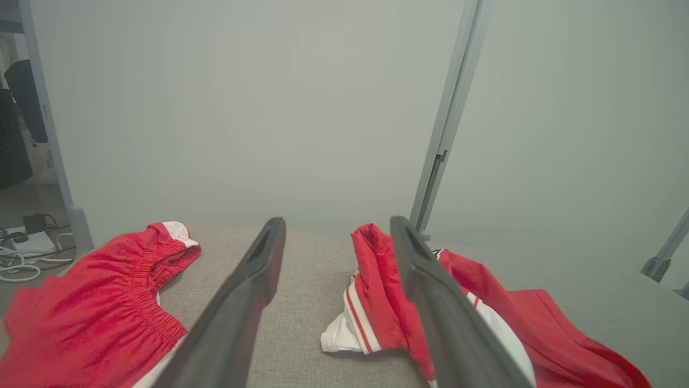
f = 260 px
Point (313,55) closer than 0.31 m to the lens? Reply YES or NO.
NO

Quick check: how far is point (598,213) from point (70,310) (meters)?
1.269 m

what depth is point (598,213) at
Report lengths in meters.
0.861 m

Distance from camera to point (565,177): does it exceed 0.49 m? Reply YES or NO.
YES

